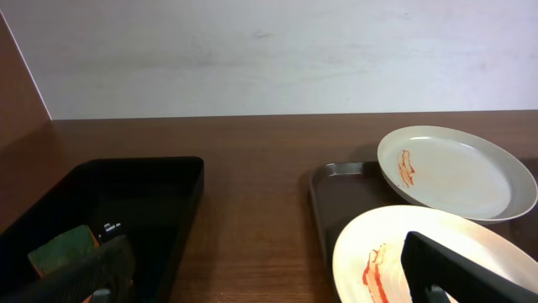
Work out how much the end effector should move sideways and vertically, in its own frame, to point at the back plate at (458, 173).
You'd move 27.5cm right and 12.9cm down.
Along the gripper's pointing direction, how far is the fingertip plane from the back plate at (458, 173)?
Around 27.0cm forward.
